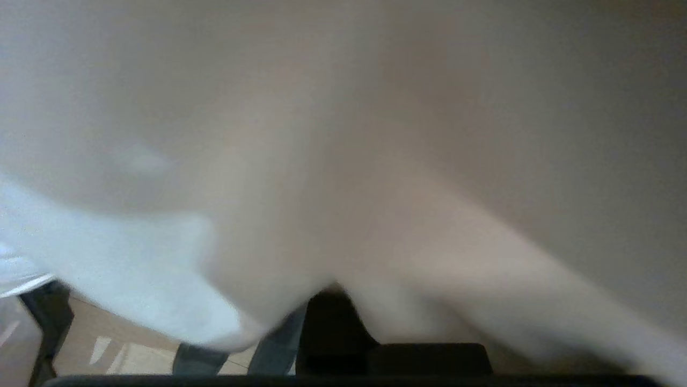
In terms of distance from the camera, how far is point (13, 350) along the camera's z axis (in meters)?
0.296

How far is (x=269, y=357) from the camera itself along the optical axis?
2.114 feet

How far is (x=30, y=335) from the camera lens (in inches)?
11.90
